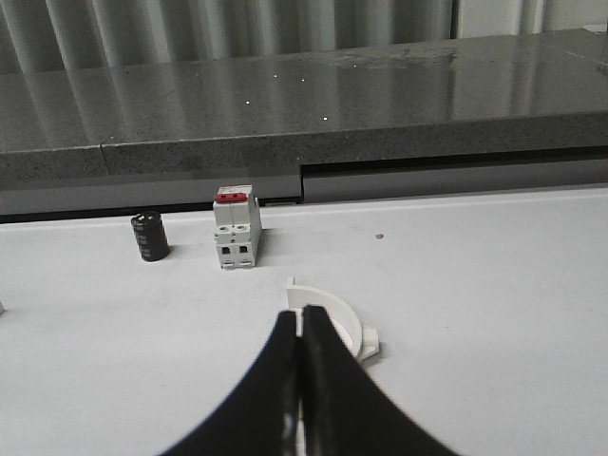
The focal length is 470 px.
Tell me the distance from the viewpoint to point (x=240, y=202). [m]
About 0.454 metres
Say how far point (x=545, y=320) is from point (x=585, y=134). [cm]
About 27.0 centimetres
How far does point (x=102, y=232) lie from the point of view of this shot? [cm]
About 55.1 centimetres
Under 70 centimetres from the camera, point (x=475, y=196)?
Yes
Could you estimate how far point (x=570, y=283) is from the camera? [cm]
About 40.4 centimetres
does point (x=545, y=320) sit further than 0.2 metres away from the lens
Yes
